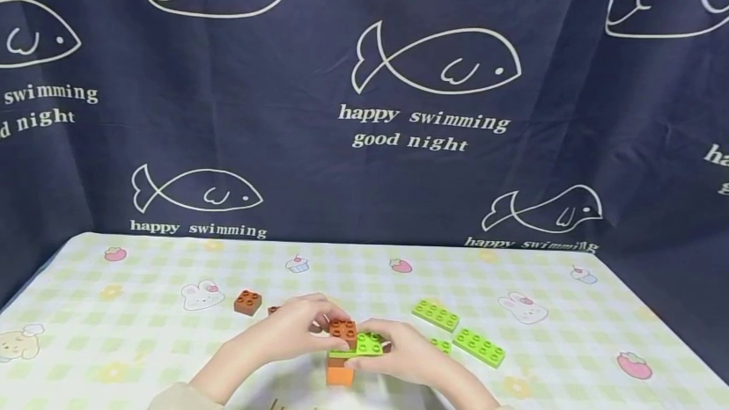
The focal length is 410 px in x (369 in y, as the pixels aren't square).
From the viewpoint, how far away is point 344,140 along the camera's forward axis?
0.654 m

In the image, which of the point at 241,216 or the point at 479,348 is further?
the point at 241,216

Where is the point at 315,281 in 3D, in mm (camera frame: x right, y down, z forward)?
(-85, 143, 705)

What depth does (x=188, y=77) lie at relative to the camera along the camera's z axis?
0.575 metres

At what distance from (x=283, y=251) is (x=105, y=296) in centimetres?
30.2

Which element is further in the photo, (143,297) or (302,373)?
(143,297)

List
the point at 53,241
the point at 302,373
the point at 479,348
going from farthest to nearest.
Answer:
the point at 53,241, the point at 479,348, the point at 302,373

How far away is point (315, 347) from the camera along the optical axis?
1.521 feet

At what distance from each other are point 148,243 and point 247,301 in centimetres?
27.4

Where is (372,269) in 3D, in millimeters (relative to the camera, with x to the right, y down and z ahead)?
(12, 125, 750)

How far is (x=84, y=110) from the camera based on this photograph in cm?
60.7

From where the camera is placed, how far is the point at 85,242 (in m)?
0.716

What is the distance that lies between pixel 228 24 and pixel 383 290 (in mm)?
511

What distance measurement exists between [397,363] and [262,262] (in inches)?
13.60

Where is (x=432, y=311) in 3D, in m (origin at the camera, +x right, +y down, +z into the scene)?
(0.100, 0.179, 0.659)

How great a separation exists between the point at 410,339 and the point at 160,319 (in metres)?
0.364

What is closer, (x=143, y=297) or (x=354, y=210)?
(x=143, y=297)

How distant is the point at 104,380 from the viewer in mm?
495

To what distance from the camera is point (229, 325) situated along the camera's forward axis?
1.981ft

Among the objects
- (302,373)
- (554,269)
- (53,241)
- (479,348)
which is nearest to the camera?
(302,373)

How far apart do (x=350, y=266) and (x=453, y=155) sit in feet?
0.904

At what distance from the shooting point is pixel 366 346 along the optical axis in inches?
20.15

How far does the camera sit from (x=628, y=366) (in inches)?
24.80
